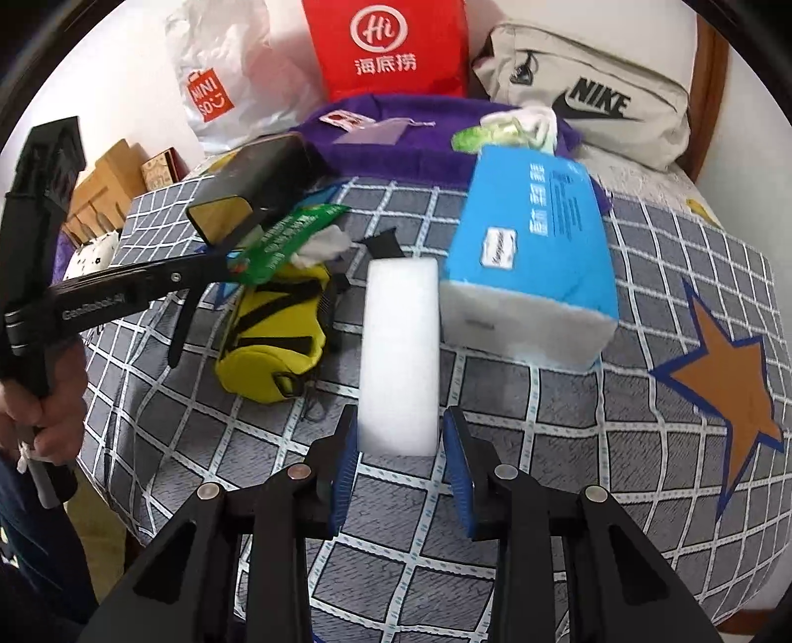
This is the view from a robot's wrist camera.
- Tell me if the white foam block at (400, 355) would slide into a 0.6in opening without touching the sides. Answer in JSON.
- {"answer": false}
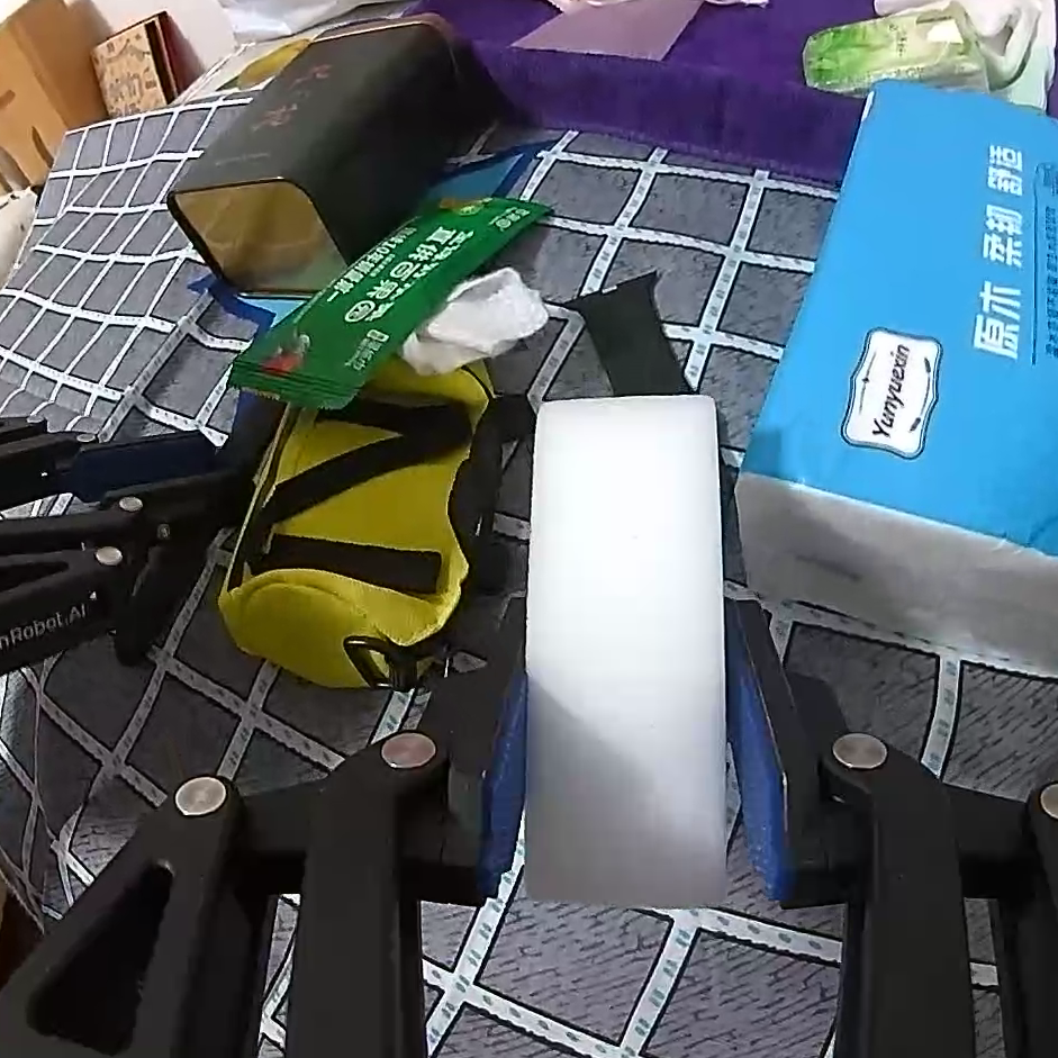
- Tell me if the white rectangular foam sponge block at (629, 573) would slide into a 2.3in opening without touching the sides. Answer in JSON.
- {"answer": true}
